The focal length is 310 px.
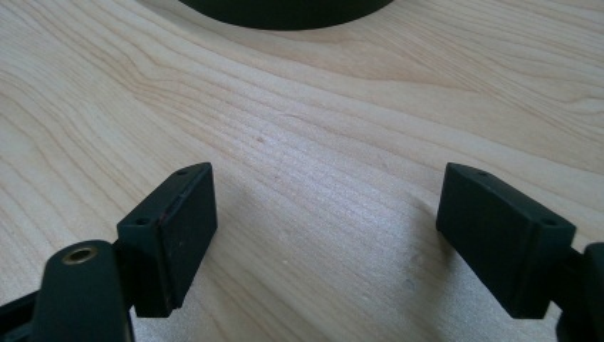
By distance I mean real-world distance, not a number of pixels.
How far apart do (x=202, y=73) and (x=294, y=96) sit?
0.137ft

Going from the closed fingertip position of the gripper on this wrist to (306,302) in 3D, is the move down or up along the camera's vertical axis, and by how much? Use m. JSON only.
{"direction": "down", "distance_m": 0.033}

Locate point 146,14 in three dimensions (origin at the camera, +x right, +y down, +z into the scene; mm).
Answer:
(-77, -77, 153)

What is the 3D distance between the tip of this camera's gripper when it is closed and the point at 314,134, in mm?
22

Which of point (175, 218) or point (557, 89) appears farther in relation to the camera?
point (557, 89)

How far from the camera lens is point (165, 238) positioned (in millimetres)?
61

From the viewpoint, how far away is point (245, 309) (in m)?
0.091

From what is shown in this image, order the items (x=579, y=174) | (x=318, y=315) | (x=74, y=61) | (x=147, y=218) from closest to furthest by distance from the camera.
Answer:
(x=147, y=218), (x=318, y=315), (x=579, y=174), (x=74, y=61)

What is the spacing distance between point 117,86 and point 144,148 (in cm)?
3.7

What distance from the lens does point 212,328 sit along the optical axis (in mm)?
89

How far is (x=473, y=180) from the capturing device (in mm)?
74

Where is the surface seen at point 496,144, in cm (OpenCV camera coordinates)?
(7.4, -1.0, 11.7)

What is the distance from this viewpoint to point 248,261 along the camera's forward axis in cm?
9.7

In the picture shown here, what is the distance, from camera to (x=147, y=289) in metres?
0.061

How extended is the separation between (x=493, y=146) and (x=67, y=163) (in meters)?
0.160

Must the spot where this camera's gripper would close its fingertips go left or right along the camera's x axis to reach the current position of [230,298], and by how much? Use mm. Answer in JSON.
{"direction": "left", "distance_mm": 30}

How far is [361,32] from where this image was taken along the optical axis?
0.480 ft

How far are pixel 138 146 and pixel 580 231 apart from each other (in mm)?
157

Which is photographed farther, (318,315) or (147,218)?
(318,315)

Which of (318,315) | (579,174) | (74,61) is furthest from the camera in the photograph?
(74,61)

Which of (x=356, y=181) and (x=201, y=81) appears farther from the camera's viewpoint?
(x=201, y=81)

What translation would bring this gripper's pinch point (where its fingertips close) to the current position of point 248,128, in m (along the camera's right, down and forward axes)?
(-0.029, -0.023, 0.008)

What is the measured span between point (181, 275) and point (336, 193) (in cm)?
5.8

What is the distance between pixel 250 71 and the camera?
13.5 centimetres

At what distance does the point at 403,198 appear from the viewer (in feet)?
0.351

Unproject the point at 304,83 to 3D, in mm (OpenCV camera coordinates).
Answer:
(1, -37, 131)

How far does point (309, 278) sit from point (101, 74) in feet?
0.405
